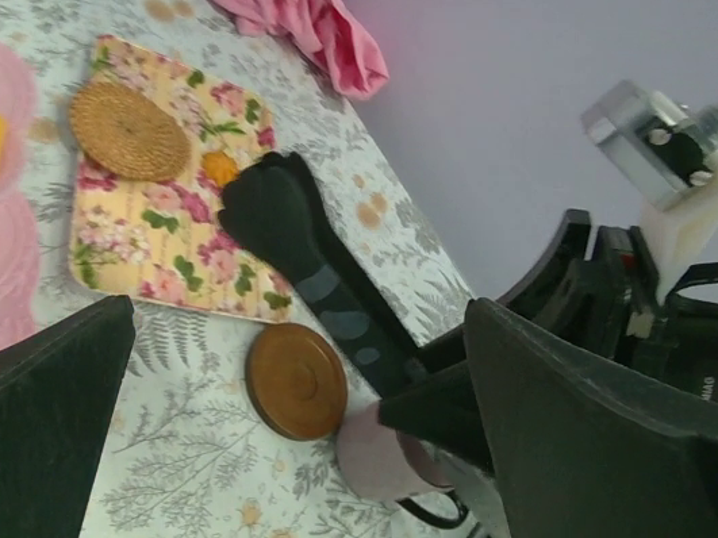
Question: To be placed on the floral tray at pixel (154, 252), does the woven disc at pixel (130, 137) have to go down or up in the frame?
Answer: Down

Question: Is the 2 inches opening of the gripper wide enough for the woven disc?
Answer: No

Question: State which way the woven disc must move sideways for it to be horizontally centred in the photo.
Answer: Right

